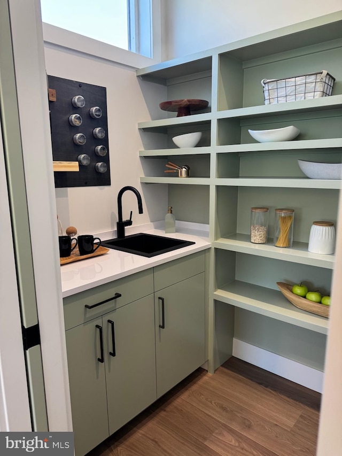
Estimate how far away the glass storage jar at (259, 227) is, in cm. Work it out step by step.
Opposite edges: (259, 207), (258, 243)
True size ≈ 23.4 cm
Size in pixels = sqrt((259 - 258)^2 + (243 - 207)^2) = 36 px
Focal length ≈ 330 px
Depth = focal length * true size / size in pixels = 330 * 23.4 / 36 = 214.5 cm
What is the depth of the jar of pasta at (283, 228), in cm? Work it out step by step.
Opposite edges: (284, 208), (283, 248)
True size ≈ 23.6 cm
Size in pixels = sqrt((284 - 283)^2 + (248 - 208)^2) = 40 px
Depth = focal length * true size / size in pixels = 330 * 23.6 / 40 = 194.7 cm
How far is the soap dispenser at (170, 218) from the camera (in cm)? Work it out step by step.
Opposite edges: (170, 206), (170, 233)
True size ≈ 19.6 cm
Size in pixels = 233 - 206 = 27 px
Depth = focal length * true size / size in pixels = 330 * 19.6 / 27 = 239.6 cm
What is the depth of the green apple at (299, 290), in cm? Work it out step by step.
Opposite edges: (291, 290), (308, 290)
True size ≈ 9.9 cm
Size in pixels = 308 - 291 = 17 px
Depth = focal length * true size / size in pixels = 330 * 9.9 / 17 = 192.2 cm
